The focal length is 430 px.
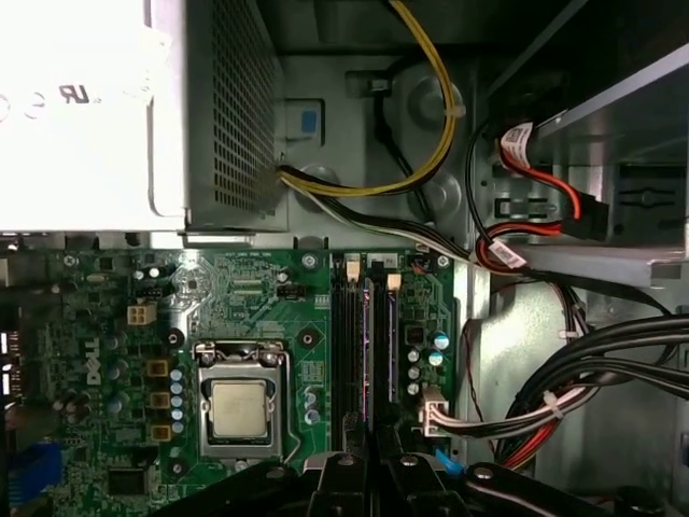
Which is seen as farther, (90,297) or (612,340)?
(90,297)

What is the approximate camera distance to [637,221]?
0.235 meters

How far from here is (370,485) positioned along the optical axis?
0.101m

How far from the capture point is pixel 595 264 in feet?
0.396

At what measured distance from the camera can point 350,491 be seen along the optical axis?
0.086 m

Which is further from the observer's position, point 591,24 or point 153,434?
point 153,434

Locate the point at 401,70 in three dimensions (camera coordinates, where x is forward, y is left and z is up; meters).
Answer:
(0.235, -0.032, 0.107)

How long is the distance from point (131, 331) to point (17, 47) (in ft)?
0.579

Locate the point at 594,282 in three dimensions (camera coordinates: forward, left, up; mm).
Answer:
(165, -98, -7)

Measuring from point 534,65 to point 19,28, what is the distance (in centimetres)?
18.1

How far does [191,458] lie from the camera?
241mm

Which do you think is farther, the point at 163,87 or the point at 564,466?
the point at 564,466

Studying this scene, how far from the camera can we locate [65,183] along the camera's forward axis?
0.298 feet

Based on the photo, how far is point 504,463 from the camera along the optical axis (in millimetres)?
188

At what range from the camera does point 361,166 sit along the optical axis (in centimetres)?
24.0

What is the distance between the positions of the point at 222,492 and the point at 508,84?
20.9 cm

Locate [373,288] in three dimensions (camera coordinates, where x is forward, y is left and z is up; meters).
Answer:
(0.231, -0.016, -0.013)

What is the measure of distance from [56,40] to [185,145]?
0.113 feet

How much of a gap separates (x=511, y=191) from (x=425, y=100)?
0.069 metres

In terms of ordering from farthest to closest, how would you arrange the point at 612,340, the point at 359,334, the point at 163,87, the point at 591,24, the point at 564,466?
the point at 564,466 > the point at 359,334 > the point at 612,340 > the point at 591,24 > the point at 163,87

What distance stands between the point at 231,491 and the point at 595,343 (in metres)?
0.157

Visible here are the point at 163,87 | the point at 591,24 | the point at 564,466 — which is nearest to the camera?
the point at 163,87

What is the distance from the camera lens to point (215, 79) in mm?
111
